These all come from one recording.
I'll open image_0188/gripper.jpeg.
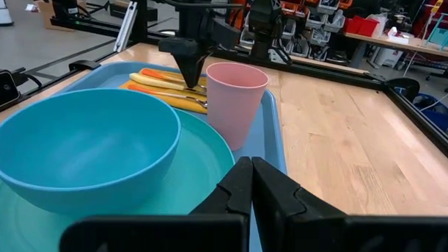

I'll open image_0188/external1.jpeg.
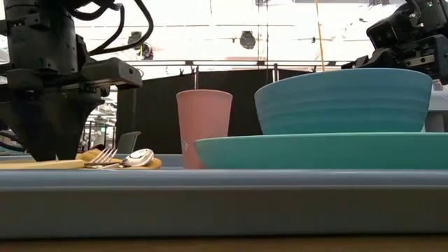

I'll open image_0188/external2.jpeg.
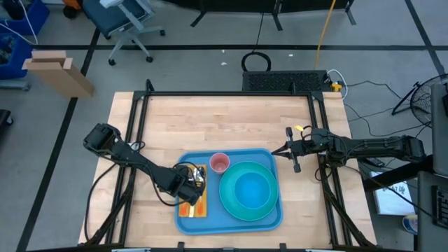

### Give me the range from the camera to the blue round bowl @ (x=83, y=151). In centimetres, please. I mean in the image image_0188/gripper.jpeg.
About 26.3 cm.

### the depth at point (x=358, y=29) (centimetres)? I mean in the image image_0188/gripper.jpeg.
That's 195.5 cm.

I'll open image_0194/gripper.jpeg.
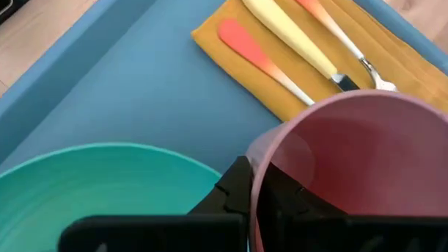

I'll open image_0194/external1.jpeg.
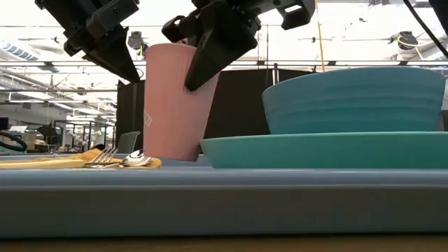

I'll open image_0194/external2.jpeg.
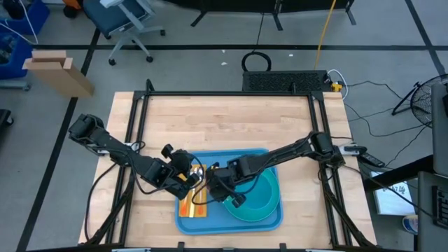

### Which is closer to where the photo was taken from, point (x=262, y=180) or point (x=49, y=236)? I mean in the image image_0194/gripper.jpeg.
That's point (x=262, y=180).

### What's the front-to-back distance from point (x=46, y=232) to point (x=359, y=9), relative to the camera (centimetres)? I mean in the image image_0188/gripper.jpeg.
Around 187.0 cm deeper.

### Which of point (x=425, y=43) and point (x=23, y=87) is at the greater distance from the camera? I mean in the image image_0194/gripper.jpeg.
Point (x=425, y=43).

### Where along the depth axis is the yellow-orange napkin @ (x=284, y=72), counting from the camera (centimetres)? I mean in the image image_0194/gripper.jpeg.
Looks like 18.9 cm.

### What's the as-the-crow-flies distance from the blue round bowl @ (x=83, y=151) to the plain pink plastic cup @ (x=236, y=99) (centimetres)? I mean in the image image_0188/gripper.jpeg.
Close to 18.4 cm.

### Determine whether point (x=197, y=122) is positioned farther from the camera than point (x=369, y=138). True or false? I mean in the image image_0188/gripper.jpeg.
false

